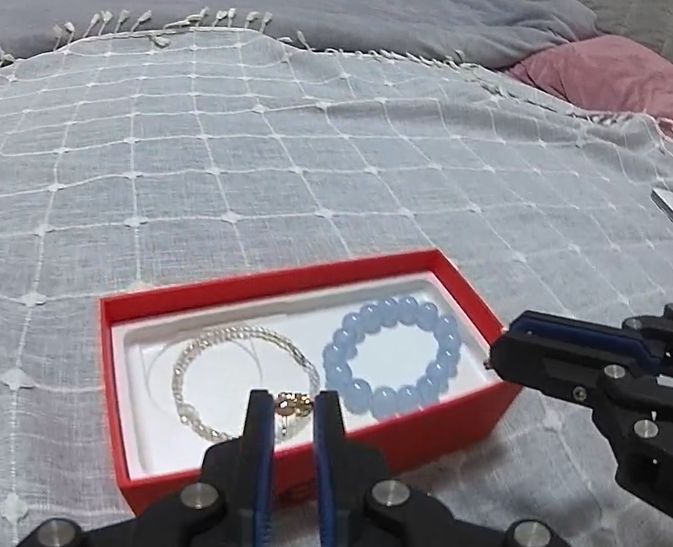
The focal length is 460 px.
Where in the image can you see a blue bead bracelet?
[386, 358]

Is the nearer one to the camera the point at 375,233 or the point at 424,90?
the point at 375,233

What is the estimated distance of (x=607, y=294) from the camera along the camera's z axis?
34.1 centimetres

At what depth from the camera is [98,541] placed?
0.06 metres

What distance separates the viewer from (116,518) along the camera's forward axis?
0.16 meters

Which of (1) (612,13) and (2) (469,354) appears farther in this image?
(1) (612,13)

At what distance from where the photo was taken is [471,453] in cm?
22.0

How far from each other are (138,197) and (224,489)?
30.7 cm

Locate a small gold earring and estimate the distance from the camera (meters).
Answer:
(292, 407), 0.169 meters

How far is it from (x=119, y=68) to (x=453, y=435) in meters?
0.64

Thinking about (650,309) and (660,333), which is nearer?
(660,333)

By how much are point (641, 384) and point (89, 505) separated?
0.705 feet

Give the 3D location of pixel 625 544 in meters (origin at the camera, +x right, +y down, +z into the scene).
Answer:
(0.159, 0.140, 0.180)

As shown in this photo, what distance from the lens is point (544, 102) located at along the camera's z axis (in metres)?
0.72

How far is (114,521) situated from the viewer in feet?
0.53

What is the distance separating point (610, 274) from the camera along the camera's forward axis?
36.6cm

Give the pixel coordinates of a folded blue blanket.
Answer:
[274,4]

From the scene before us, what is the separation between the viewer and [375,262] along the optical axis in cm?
23.9

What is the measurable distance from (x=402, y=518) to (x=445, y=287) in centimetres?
19.0

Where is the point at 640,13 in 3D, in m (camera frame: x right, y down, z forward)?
(0.784, -0.653, 0.845)

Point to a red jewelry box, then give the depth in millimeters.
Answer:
(431, 426), 181 millimeters

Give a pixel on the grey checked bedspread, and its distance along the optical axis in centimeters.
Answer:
[10,238], 27.7 centimeters

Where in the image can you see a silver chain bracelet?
(191, 358)
